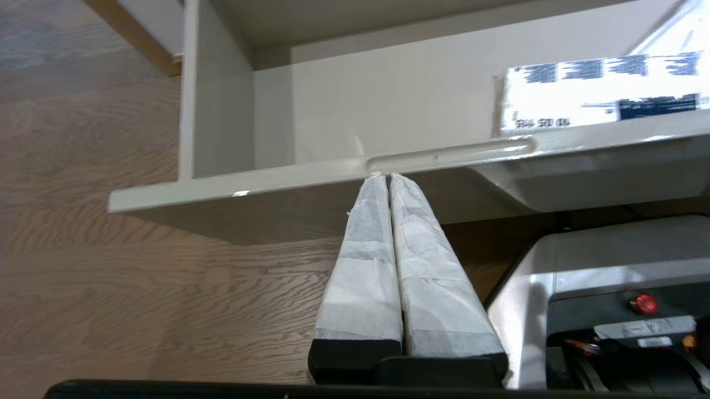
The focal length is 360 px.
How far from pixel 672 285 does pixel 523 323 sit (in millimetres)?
222

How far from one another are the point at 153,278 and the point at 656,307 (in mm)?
1079

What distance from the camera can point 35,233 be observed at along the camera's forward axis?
1.082m

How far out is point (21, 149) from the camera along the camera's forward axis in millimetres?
1167

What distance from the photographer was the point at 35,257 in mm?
1064

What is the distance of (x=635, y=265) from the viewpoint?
55.1cm

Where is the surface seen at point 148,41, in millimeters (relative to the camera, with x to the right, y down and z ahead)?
(-577, -457, 1002)

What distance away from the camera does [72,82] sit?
3.920 ft

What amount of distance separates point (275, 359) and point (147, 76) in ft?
3.127

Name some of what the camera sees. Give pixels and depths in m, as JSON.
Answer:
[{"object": "slot handle", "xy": [450, 155], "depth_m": 0.272}, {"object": "tissue packet", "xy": [599, 91], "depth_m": 0.420}]

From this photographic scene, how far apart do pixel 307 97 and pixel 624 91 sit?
40.8 cm

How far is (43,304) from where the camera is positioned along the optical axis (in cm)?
102.5

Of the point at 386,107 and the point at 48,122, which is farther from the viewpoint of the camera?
the point at 48,122

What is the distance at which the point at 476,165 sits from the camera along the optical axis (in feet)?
0.892

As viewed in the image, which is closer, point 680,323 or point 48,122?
point 680,323

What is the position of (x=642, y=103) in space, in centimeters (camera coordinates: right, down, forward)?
(32.2, -11.5, 40.3)

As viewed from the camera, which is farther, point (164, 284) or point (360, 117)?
point (164, 284)

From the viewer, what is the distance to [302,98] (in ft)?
1.813
